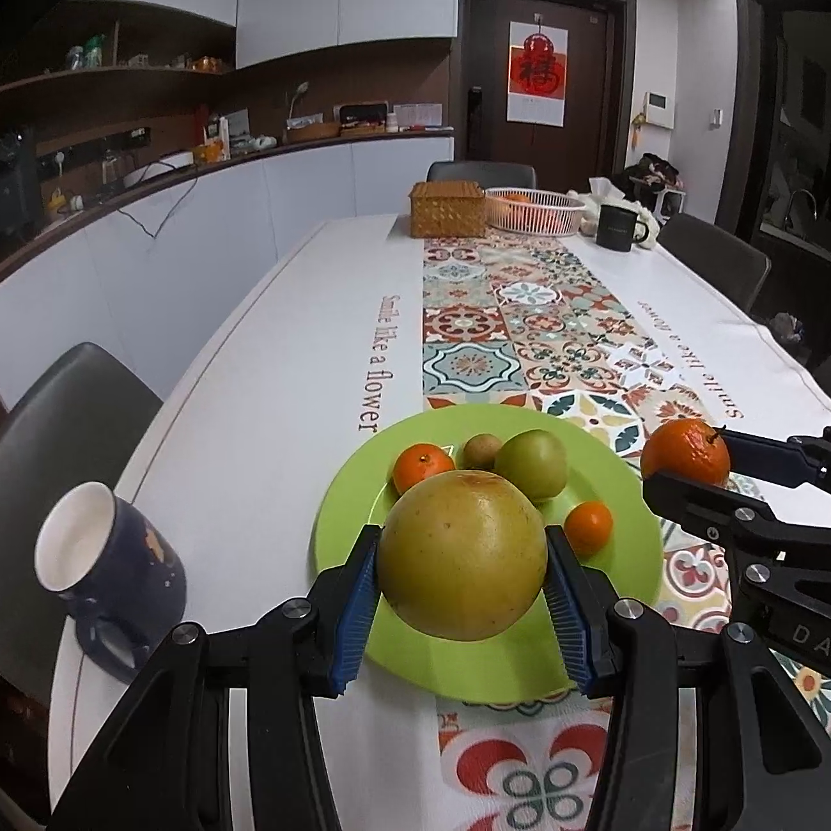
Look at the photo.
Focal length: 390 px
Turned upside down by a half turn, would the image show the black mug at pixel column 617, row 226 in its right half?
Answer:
no
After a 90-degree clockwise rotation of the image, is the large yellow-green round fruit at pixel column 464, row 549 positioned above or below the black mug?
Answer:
above
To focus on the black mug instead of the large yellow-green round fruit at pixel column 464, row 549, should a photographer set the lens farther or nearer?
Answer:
farther
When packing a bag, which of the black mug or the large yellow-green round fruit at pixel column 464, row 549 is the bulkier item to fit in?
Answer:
the black mug
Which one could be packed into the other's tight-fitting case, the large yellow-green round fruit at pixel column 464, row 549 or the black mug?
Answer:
the large yellow-green round fruit
